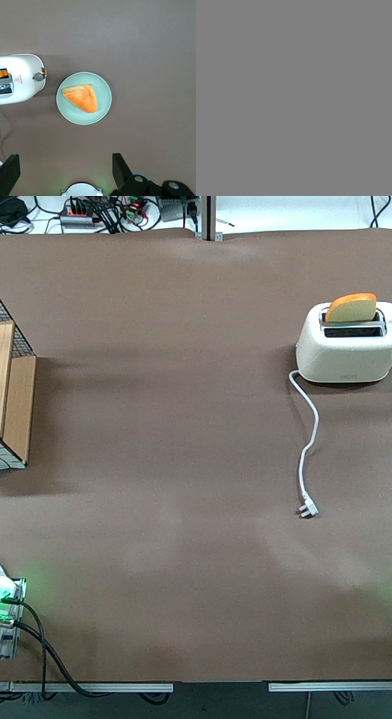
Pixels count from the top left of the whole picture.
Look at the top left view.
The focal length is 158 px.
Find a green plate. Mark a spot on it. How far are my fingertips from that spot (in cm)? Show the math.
Where the fingertips would meet: pixel (67, 152), depth ~ 15.5 cm
Green plate: pixel (104, 108), depth ~ 59.0 cm
Ahead = object depth - fingertip depth = 59.0 - 15.5 = 43.5 cm
Right of the fingertips ~ 11.1 cm
Down from the fingertips ~ -1.4 cm
Total distance = sqrt(ahead**2 + right**2 + down**2) = sqrt(43.5**2 + 11.1**2 + (-1.4)**2) = 44.9 cm
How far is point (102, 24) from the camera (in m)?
0.522
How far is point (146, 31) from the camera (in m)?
0.525
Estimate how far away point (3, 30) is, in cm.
53.4
